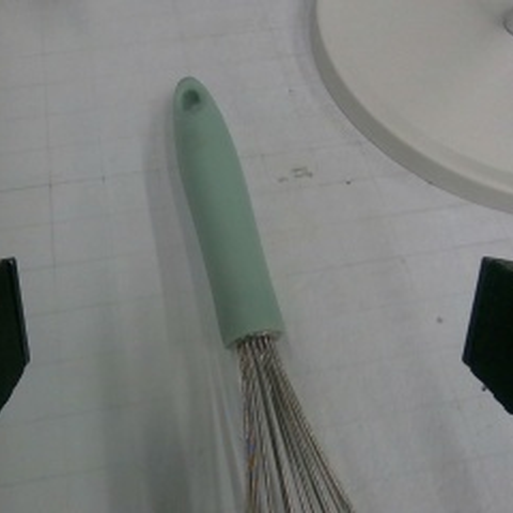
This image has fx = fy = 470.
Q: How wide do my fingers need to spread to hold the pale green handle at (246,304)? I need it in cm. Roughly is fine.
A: 2 cm
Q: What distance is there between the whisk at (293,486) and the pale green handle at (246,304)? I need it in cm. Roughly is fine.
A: 6 cm
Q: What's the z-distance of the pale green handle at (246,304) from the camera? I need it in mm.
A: 154 mm
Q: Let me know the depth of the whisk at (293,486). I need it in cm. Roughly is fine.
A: 16 cm
